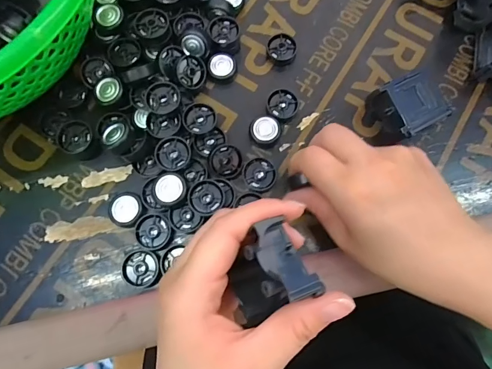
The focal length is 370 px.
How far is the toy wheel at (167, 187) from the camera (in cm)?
25.4
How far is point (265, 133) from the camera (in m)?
0.269
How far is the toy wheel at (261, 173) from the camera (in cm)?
26.8
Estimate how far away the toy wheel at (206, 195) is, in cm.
25.4
